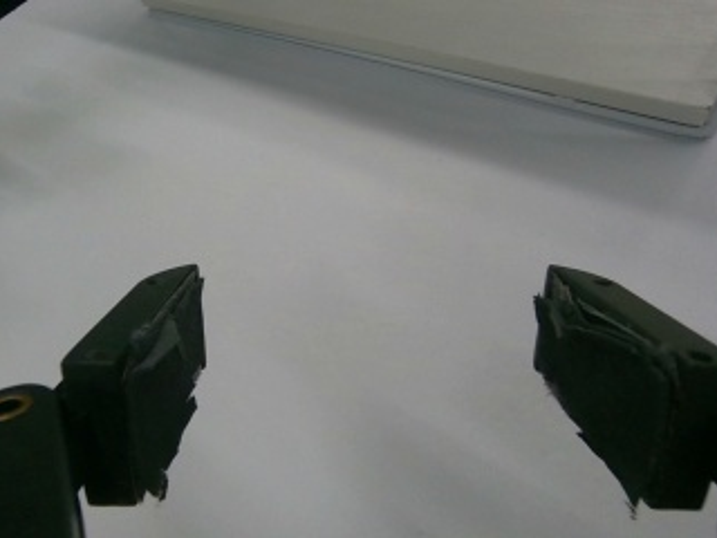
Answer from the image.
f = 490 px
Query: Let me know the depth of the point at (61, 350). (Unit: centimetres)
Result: 21.7 centimetres
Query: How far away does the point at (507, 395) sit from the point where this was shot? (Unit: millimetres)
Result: 171 millimetres
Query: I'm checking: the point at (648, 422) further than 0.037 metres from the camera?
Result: yep
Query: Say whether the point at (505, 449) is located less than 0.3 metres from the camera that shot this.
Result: yep
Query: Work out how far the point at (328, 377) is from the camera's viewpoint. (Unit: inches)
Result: 7.3 inches
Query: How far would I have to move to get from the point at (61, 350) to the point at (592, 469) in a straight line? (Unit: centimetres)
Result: 22.0 centimetres
